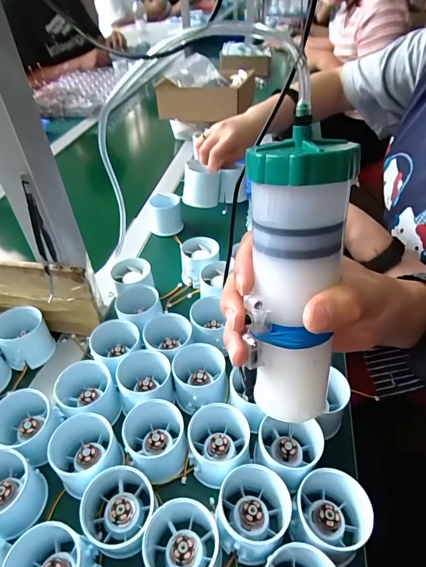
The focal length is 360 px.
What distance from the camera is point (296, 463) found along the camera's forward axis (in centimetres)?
30.9

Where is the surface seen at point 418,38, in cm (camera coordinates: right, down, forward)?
(32.4, -38.5, 56.6)

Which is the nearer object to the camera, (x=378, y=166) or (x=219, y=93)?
(x=219, y=93)

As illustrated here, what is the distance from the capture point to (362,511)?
0.836ft

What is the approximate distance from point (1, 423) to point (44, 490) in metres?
0.069

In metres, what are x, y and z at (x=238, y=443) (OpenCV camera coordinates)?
(0.023, 0.148, 0.330)

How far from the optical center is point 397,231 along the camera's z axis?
0.565 meters

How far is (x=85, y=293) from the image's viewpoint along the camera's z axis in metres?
0.389

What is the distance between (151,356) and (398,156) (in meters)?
0.510

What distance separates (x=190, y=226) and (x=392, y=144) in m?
0.371

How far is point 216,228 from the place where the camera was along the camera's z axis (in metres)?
0.626

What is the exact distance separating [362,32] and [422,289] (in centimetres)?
129.4

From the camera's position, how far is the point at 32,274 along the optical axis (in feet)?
1.250

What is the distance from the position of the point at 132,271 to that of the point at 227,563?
1.072 ft

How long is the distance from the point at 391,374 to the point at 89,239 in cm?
123.6

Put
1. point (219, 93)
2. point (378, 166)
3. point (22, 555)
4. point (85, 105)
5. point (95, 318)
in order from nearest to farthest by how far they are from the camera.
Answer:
point (22, 555) < point (95, 318) < point (219, 93) < point (85, 105) < point (378, 166)

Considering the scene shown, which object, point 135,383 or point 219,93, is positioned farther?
point 219,93

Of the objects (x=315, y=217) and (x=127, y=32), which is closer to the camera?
(x=315, y=217)

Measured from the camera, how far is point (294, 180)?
6.91 inches

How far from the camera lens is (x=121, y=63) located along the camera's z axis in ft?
5.040

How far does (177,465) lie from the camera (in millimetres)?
320

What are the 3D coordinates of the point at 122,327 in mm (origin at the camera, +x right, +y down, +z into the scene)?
(-101, 49, 395)

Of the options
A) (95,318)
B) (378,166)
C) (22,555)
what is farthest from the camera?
(378,166)
